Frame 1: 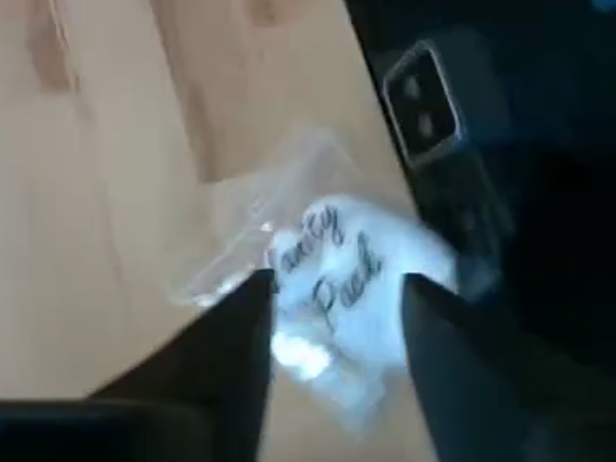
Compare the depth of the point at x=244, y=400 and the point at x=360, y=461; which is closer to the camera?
the point at x=244, y=400
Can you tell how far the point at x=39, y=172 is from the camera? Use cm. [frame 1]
23.2 centimeters
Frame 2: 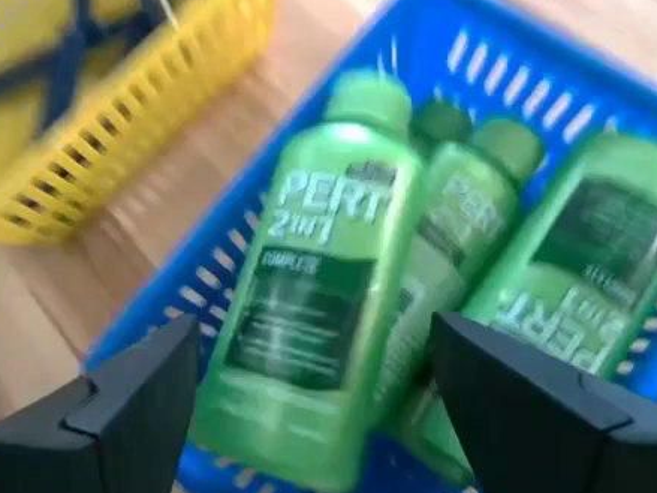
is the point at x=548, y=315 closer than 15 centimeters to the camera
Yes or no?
yes
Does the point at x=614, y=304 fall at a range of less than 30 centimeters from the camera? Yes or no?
yes
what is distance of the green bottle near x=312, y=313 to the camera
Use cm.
10.9 centimeters
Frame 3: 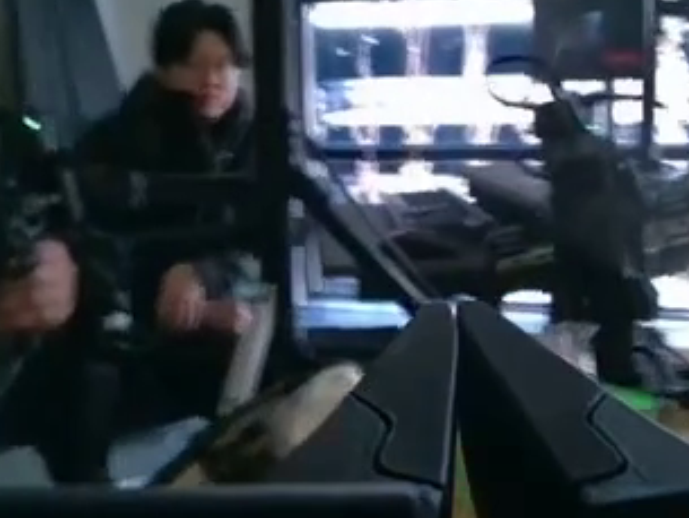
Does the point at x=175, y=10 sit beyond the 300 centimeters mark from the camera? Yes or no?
no
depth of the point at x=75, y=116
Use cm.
276.0 centimeters
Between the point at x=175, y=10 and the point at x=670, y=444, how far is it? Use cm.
171.1 centimeters
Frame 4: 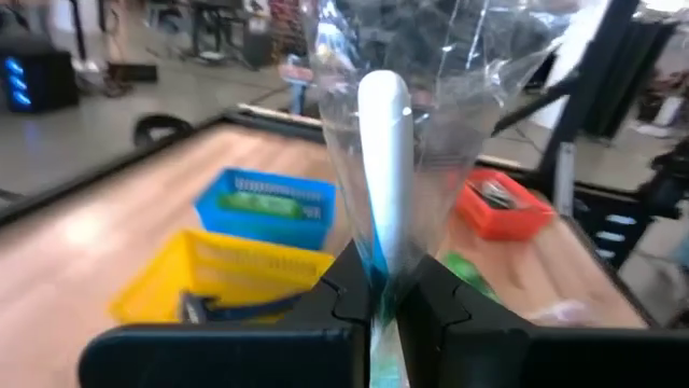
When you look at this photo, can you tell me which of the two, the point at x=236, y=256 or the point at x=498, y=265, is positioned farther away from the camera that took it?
the point at x=498, y=265
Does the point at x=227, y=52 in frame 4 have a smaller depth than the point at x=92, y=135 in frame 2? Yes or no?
no
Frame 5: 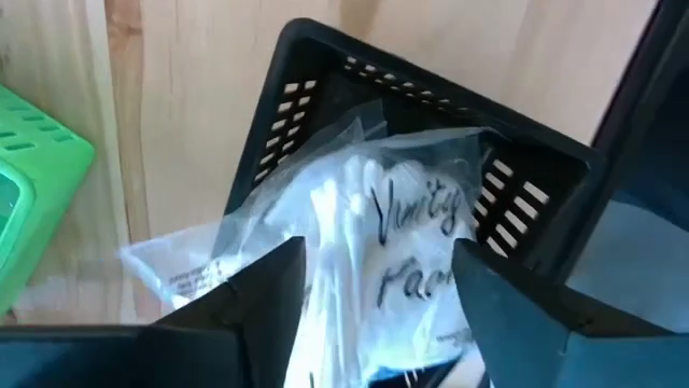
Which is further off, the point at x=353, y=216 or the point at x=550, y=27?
the point at x=550, y=27
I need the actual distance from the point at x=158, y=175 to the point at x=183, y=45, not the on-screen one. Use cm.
6.6 centimeters
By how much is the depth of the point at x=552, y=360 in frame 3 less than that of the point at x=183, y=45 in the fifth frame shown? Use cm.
7.4 centimeters
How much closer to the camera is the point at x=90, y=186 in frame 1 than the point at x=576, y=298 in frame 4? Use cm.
22.2 centimeters
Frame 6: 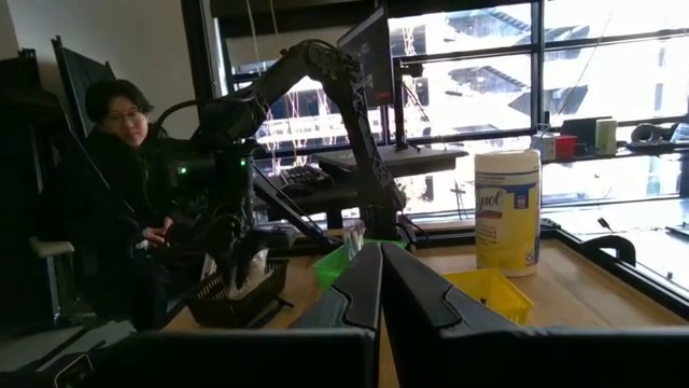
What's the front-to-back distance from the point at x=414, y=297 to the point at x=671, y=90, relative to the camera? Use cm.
315.1 centimeters
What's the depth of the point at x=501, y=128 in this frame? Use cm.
347.6 centimeters
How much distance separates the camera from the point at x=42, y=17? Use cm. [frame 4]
328.2 centimeters
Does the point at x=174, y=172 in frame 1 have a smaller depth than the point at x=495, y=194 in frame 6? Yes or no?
yes
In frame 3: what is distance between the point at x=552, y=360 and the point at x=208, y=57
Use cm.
162.1 centimeters
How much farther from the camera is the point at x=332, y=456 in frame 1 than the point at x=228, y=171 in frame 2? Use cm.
4.7 centimeters
